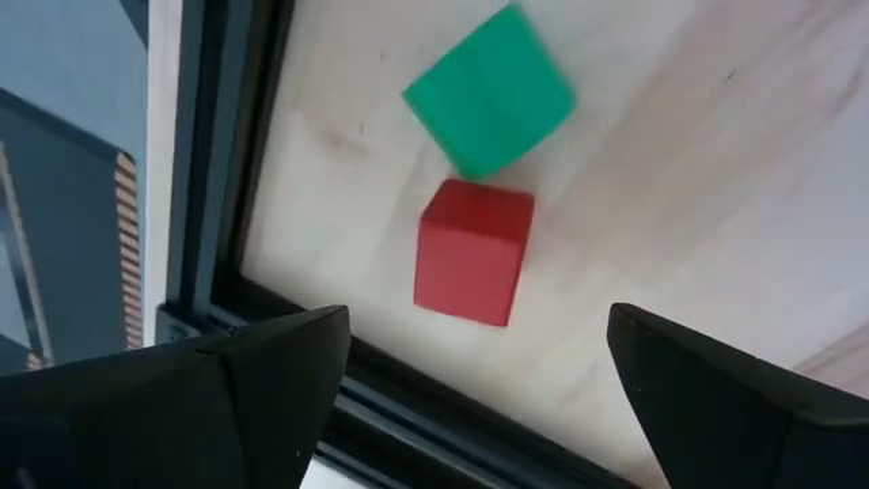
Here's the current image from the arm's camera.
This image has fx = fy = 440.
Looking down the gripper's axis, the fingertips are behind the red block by nineteen millimetres.
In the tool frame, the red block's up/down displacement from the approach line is twenty millimetres up.
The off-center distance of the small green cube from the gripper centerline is three millimetres to the right.
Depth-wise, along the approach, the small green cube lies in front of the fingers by twenty-one millimetres.
